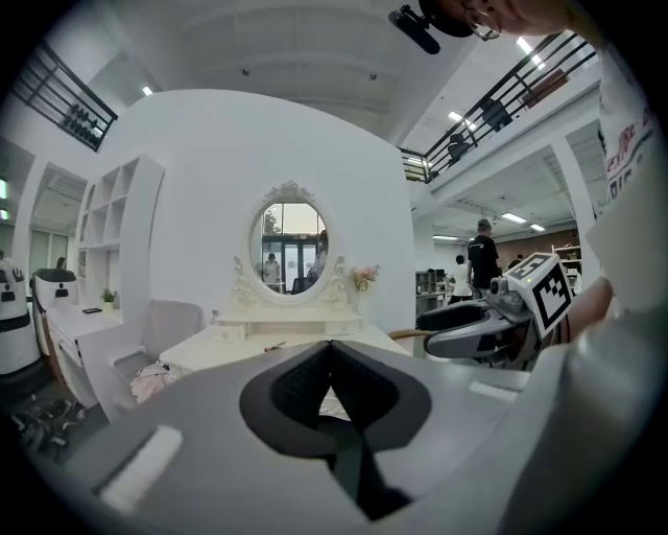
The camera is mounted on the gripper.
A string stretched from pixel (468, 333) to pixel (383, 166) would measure 121 centimeters.
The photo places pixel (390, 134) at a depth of 305 centimeters.
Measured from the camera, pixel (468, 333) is 12 centimeters away.
